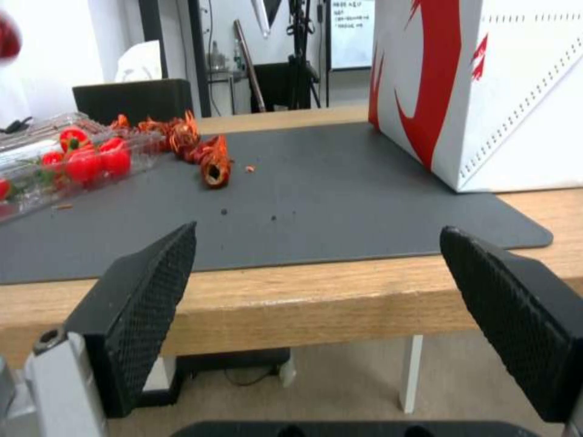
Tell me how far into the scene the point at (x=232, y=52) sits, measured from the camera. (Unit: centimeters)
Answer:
263.5 centimeters
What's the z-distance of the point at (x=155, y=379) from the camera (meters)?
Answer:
1.086 meters
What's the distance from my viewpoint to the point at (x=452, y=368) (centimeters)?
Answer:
108.6 centimeters
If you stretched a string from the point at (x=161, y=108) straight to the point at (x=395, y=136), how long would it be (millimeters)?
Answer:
546 millimeters
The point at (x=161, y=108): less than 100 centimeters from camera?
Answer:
Yes
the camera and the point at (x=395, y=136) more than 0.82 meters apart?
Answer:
No
